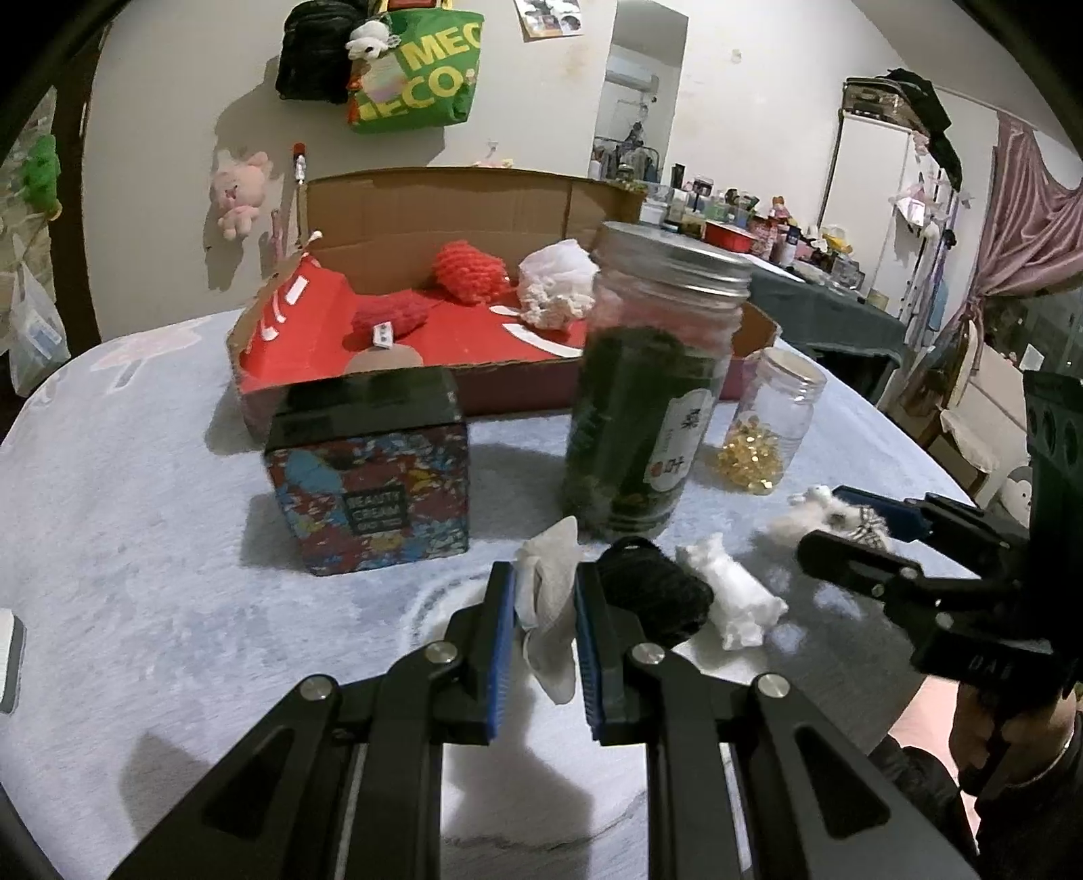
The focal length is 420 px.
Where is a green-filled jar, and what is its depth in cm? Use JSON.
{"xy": [663, 322], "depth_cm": 12.2}
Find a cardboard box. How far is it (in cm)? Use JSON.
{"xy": [385, 224], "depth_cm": 34.7}
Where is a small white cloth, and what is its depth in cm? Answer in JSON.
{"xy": [746, 609], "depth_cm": 13.4}
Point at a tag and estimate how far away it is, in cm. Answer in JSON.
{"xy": [686, 420], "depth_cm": 14.2}
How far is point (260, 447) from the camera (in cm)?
19.4
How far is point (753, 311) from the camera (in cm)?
27.9
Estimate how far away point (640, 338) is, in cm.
12.9
